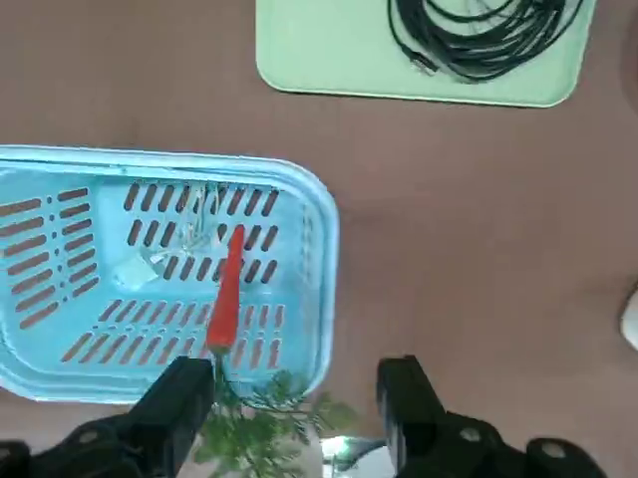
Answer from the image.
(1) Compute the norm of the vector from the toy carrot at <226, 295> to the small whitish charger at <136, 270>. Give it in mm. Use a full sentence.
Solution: The small whitish charger at <136, 270> lies at a distance from the toy carrot at <226, 295> of about 144 mm.
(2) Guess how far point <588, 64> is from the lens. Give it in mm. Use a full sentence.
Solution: The z-distance from the camera to point <588, 64> is 455 mm.
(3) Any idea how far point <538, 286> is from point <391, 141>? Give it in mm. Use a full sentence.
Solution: distance from point <538, 286> to point <391, 141> is roughly 294 mm
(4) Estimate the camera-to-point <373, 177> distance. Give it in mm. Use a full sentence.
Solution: In this image, the depth of point <373, 177> is roughly 487 mm.
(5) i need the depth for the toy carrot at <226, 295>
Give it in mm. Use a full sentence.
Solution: The estimated depth of the toy carrot at <226, 295> from the camera is 434 mm.
